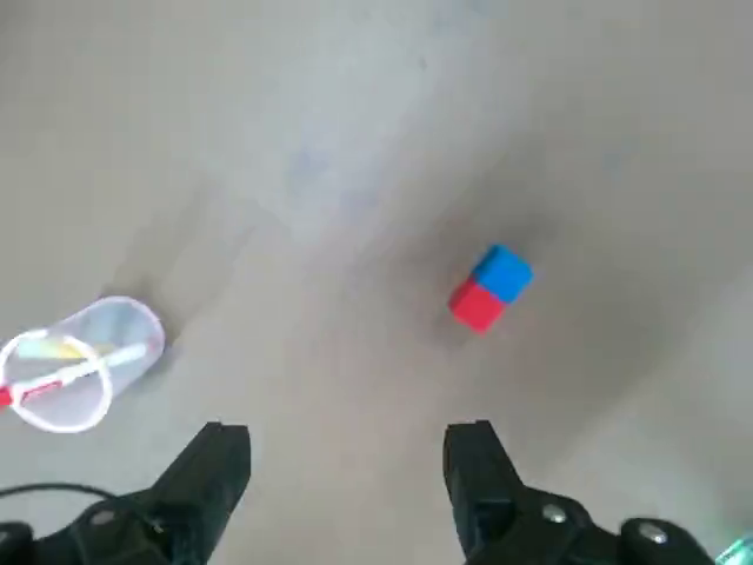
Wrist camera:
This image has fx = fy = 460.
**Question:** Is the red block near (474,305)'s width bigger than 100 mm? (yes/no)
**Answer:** No

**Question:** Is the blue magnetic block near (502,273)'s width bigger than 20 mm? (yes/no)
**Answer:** Yes

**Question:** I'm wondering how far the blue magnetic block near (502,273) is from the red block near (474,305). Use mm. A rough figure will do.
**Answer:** 37 mm

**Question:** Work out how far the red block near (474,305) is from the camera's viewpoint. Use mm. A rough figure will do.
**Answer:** 400 mm

